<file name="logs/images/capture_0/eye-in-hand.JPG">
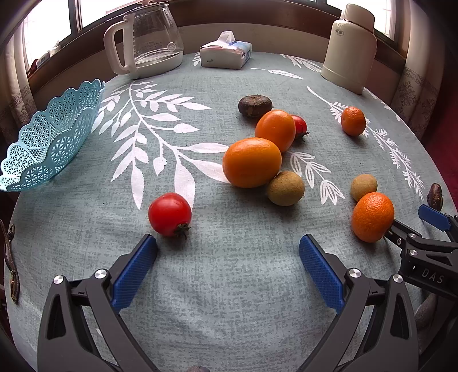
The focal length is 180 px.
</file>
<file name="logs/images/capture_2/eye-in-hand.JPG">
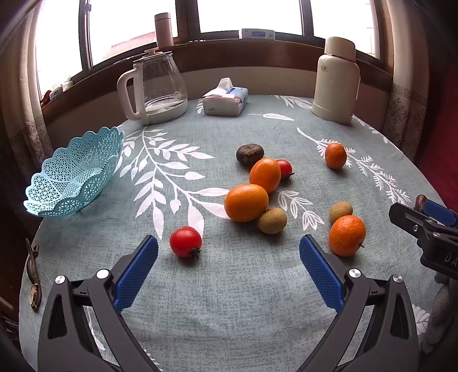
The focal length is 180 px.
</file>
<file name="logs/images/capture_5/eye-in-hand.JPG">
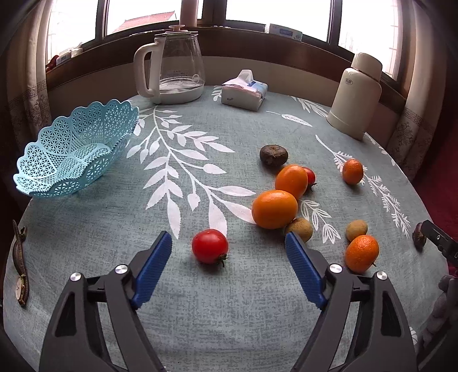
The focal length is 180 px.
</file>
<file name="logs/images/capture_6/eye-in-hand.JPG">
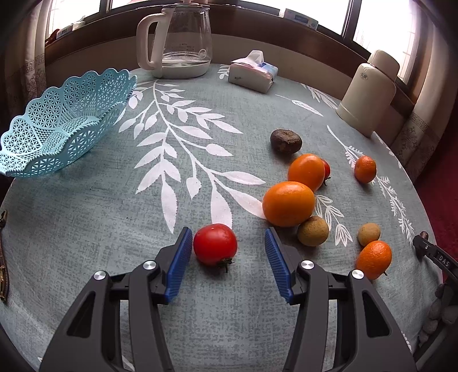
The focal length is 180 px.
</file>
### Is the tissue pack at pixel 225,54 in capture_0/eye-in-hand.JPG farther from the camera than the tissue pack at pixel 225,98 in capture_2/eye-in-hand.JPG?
No

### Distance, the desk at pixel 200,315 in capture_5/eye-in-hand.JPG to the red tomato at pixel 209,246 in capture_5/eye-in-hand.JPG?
5.5 cm

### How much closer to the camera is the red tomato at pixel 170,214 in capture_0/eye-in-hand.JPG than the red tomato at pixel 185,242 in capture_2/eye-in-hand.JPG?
4.0 cm

